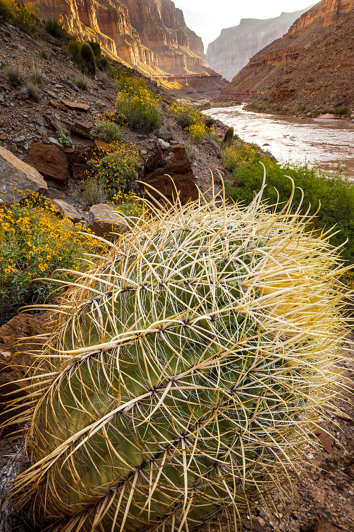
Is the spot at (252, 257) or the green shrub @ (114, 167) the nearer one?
spot at (252, 257)

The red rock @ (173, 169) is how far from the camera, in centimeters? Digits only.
439.0

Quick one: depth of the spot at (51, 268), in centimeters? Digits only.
262.7

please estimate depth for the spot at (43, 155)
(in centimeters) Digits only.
412.7

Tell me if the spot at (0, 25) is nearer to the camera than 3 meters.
No

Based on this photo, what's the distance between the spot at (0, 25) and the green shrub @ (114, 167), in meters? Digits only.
3.718

